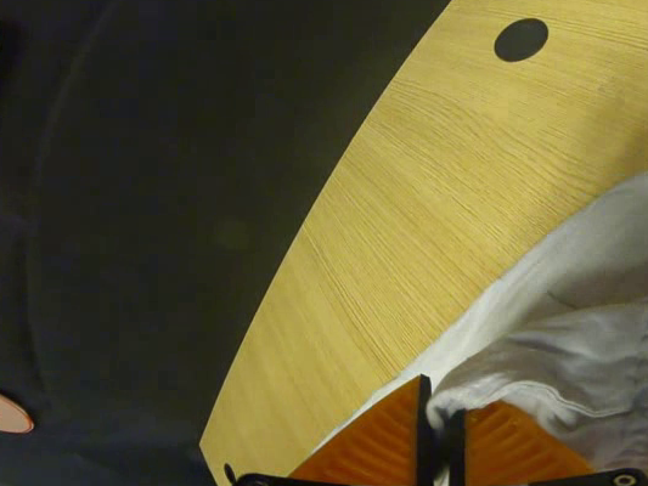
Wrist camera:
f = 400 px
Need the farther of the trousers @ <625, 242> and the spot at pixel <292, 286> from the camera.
the spot at pixel <292, 286>
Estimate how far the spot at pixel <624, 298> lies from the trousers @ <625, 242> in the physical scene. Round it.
3 centimeters
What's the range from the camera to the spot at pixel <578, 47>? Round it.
22 centimeters
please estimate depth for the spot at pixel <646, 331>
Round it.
13 centimeters
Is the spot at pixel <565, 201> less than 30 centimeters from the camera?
yes
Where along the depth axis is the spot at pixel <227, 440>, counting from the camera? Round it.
61 centimeters
